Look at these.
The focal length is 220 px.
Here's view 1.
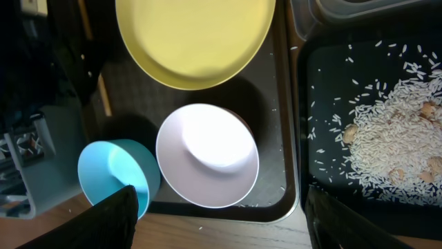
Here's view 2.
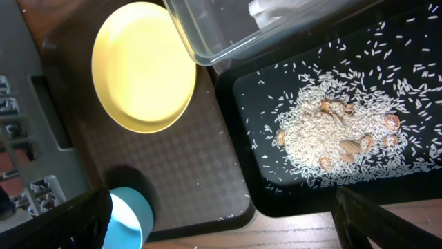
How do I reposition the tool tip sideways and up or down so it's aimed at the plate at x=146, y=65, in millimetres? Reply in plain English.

113 mm left and 10 mm up, then it's aligned.

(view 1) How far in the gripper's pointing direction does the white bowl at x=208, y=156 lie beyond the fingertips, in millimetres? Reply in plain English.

That'd be 176 mm.

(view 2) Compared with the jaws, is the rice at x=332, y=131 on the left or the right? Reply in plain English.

That's right.

